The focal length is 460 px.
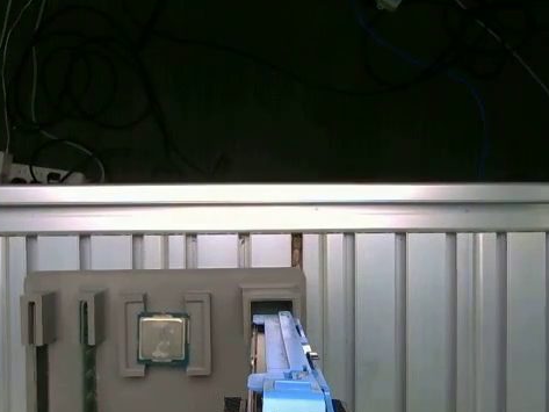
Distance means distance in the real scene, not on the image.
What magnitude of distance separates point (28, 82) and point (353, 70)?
83.7 cm

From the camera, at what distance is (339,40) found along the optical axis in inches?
47.81

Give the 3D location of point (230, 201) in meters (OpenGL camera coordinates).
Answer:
(-0.033, 0.003, -0.347)

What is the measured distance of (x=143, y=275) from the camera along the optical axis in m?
0.330

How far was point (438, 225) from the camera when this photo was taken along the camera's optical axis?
13.98 inches

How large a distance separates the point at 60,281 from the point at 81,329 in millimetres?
44

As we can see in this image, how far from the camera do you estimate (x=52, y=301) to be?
31.9cm

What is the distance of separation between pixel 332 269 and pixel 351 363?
73 millimetres

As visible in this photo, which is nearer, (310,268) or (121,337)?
(121,337)

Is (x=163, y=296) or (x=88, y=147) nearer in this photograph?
(x=163, y=296)

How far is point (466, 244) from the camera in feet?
1.167

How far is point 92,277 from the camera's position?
1.077ft

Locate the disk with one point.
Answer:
(286, 349)

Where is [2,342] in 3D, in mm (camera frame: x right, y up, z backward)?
(-204, -103, -330)

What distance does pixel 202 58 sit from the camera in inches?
47.02

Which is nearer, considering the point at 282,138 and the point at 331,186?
the point at 331,186

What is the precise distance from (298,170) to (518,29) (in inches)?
26.90

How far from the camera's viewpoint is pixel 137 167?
1.175 metres
